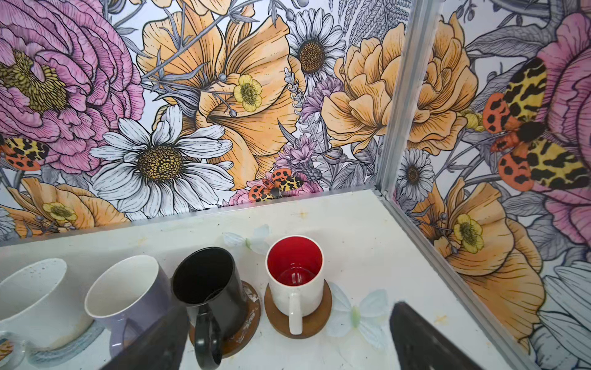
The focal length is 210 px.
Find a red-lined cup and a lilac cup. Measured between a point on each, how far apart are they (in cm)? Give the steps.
Red-lined cup: at (294, 261), depth ≈ 35.5 cm
Lilac cup: at (128, 296), depth ≈ 33.1 cm
Offset across the image ≈ 27.1 cm
Depth offset = 35.5 - 33.1 = 2.4 cm
Straight-line distance = sqrt(offset across the image^2 + depth offset^2) = sqrt(27.1^2 + 2.4^2) = 27.2 cm
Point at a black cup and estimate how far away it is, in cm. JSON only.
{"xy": [206, 278], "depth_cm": 32.5}
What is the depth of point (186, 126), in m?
0.448
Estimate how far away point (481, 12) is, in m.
0.310
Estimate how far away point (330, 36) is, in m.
0.400
